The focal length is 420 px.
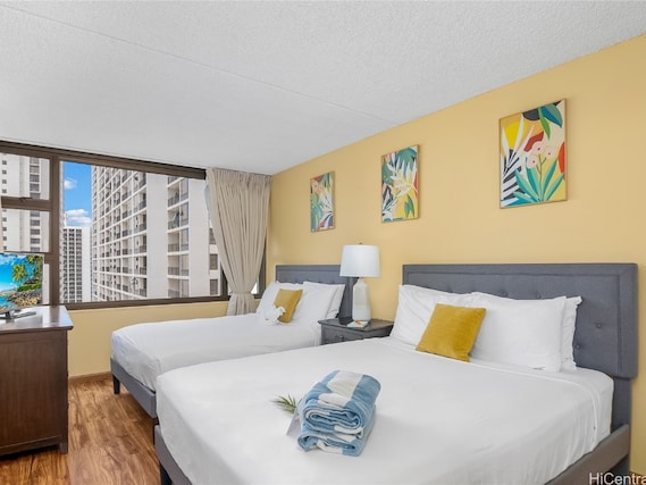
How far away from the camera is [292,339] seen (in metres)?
3.57

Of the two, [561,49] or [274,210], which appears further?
[274,210]

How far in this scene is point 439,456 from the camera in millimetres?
1346

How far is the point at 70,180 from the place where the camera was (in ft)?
14.7

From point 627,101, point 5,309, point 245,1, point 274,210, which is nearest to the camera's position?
point 245,1

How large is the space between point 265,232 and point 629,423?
423cm

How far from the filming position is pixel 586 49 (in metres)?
2.40

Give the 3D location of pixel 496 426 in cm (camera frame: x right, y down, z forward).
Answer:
(65, 69, 157)

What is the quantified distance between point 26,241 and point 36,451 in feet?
7.78

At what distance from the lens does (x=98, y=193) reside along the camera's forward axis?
4.77 meters

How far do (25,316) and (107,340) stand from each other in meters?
1.50

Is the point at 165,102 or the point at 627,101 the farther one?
the point at 165,102

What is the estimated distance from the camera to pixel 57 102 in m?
3.05

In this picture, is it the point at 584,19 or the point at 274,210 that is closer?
the point at 584,19

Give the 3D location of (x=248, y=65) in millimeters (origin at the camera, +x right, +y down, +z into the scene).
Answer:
(-453, -1070, 2513)

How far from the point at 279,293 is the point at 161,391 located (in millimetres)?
2134

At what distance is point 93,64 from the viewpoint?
97.1 inches

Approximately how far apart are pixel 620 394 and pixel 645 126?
1441mm

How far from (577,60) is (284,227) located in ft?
11.9

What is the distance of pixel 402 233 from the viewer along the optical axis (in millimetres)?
3659

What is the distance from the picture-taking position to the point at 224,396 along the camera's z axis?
1.88 metres

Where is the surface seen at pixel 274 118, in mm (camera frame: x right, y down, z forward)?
(-408, -1033, 3475)

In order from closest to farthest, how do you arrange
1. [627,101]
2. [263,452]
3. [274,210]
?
[263,452] → [627,101] → [274,210]
